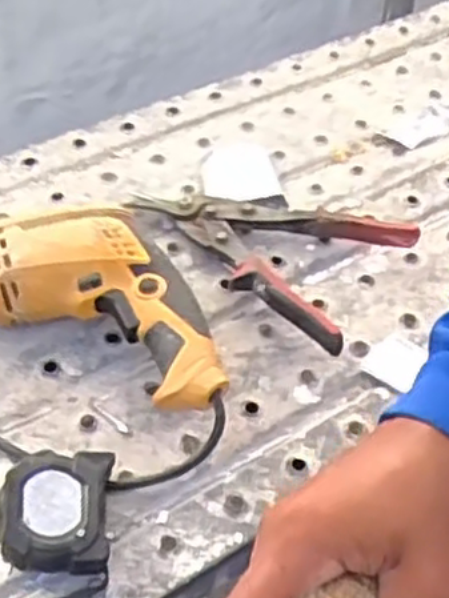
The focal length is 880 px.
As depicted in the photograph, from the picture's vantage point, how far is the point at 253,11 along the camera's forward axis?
121.3 centimetres

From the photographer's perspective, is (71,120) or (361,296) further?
(71,120)

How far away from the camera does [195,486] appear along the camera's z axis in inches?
22.80

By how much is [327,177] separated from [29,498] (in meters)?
0.414

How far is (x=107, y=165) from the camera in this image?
0.787 m

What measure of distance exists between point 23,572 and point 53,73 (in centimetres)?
71.7

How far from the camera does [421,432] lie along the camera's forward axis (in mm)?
322

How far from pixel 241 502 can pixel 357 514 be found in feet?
0.907

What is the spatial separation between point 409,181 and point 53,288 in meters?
0.354

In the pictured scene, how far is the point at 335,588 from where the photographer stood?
0.302 m

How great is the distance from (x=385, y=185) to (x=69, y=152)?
0.940 feet

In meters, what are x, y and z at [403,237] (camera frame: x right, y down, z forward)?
(0.144, -0.050, 0.705)

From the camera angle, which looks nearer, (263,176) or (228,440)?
(228,440)

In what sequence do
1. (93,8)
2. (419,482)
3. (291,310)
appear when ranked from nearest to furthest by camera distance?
(419,482) < (291,310) < (93,8)

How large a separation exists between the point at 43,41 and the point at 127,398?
600 millimetres

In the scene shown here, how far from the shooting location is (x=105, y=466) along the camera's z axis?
541 millimetres

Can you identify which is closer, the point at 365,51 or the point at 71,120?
the point at 365,51

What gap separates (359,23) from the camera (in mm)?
1363

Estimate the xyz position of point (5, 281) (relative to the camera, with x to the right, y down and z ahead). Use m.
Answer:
(-0.150, -0.012, 0.610)

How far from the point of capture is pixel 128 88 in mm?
1166

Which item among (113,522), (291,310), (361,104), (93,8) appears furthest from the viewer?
(93,8)

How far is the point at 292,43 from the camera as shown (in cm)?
129.6

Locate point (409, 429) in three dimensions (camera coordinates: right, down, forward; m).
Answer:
(0.068, 0.048, 0.328)
